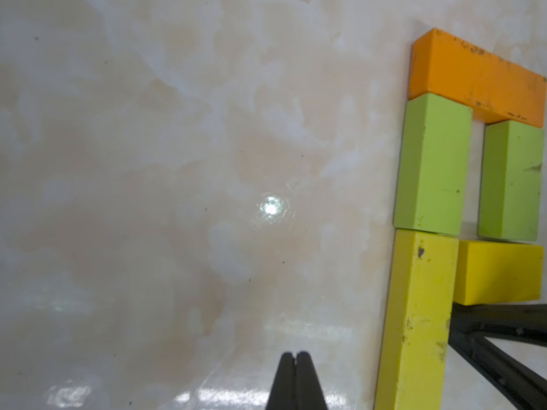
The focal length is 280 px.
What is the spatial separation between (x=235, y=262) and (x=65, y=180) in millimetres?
64

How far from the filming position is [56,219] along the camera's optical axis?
10.0 centimetres

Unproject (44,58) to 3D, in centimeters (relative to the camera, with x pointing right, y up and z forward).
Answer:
(-7.5, 4.5, 10.0)

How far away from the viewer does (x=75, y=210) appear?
4.01 inches

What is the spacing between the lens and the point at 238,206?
11.6 cm

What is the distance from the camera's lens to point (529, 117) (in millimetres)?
144

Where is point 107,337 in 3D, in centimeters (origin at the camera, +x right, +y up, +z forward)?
(-5.8, -4.4, 10.4)

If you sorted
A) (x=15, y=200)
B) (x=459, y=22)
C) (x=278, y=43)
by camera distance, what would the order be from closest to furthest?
(x=15, y=200) < (x=278, y=43) < (x=459, y=22)

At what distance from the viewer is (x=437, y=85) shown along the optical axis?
126mm

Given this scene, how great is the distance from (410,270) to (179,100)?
118 mm

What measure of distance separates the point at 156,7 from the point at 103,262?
8.8cm

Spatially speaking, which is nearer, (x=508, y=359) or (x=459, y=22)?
(x=508, y=359)

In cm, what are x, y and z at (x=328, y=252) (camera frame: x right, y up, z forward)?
(2.6, -2.1, 12.7)

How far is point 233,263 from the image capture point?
11.6 cm

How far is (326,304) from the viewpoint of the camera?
127 mm

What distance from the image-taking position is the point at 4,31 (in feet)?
0.32

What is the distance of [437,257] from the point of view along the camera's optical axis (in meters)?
0.13

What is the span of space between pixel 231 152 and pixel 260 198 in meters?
0.02

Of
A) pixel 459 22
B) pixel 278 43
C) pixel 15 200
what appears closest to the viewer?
pixel 15 200

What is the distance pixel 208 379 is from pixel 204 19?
132mm

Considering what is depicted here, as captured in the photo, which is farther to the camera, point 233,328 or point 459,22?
point 459,22

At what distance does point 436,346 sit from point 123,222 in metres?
0.14

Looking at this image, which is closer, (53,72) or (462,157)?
(53,72)
